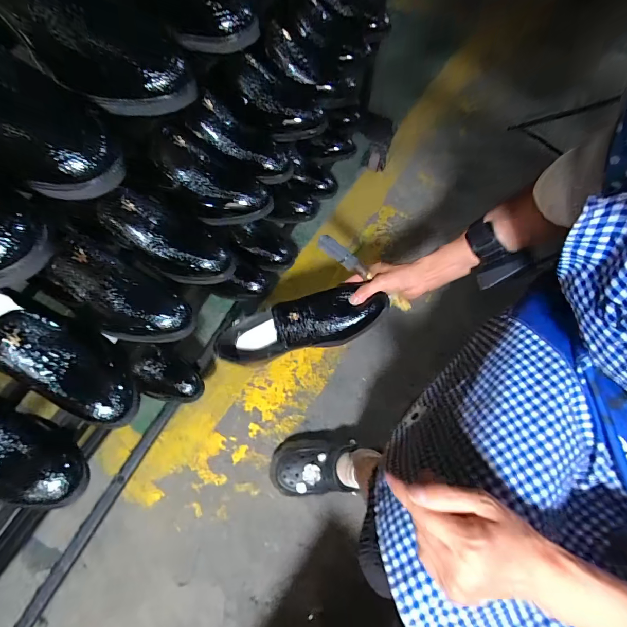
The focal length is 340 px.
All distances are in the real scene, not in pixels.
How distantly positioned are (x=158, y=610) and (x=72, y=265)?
0.655 m

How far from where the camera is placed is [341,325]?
0.543 metres

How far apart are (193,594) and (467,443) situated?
0.638 meters

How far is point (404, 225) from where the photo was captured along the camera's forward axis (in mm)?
1018

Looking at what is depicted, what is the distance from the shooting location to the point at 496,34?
1397mm

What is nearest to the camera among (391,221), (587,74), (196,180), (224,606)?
(196,180)

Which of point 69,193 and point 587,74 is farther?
point 587,74

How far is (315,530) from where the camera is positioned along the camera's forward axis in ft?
2.293

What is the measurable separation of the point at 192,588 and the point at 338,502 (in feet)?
1.060

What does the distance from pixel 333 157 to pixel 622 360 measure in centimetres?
81.9

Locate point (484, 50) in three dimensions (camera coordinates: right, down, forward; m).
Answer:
(0.673, -1.035, 1.397)

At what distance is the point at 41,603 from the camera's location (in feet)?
1.787

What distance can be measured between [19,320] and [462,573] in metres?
0.496

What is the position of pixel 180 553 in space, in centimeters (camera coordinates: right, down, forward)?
(-26.7, 48.0, 67.5)

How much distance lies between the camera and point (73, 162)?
24.8cm

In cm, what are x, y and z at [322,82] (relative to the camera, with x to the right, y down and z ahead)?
(1.7, -42.4, 64.6)

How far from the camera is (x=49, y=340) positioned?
1.324ft

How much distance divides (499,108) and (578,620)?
1776 millimetres

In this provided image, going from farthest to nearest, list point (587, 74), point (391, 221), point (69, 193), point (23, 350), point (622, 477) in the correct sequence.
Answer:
point (587, 74) > point (391, 221) > point (23, 350) > point (622, 477) > point (69, 193)

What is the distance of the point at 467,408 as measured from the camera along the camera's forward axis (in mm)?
374

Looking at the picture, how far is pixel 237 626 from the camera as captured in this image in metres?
0.619

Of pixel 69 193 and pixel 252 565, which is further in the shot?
pixel 252 565
